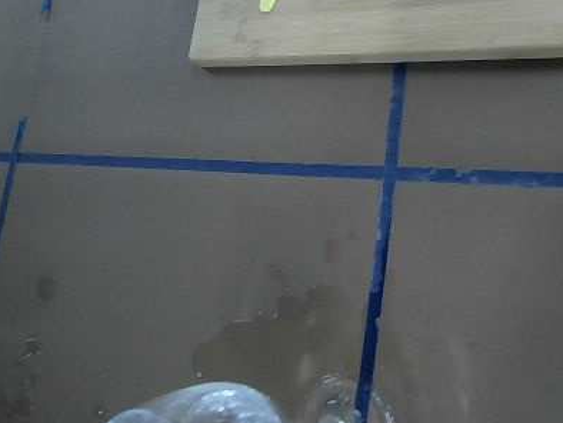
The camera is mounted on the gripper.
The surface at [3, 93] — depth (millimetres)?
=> About 702 mm
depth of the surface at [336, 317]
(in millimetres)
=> About 468 mm
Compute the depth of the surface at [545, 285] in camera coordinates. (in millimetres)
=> About 400 mm
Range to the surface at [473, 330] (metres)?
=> About 0.418 m
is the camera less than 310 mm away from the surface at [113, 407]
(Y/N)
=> N
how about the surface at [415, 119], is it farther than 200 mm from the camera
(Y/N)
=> Y
